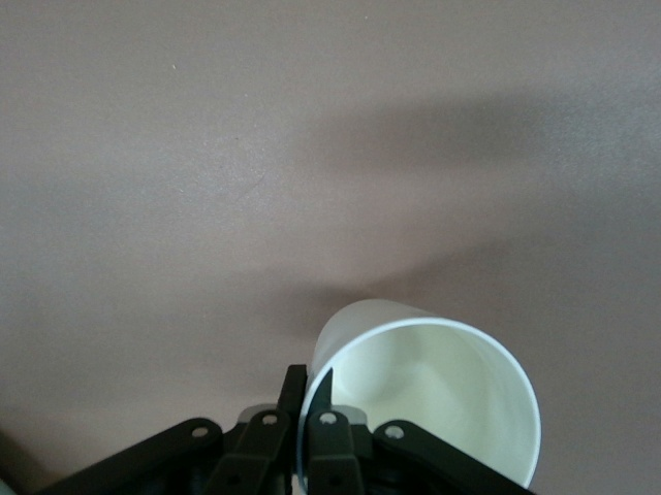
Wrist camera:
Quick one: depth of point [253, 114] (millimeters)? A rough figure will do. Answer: Roughly 206 millimeters.
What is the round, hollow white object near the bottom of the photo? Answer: It looks like a plain white cup.
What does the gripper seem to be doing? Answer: Gripping a cup by its rim
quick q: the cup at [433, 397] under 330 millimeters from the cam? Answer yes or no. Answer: Yes.
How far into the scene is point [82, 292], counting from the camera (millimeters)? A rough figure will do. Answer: Depth: 235 millimeters.
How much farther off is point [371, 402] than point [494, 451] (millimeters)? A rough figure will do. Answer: 66 millimeters.
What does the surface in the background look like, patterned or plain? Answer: Plain greyish-beige with a slight sheen
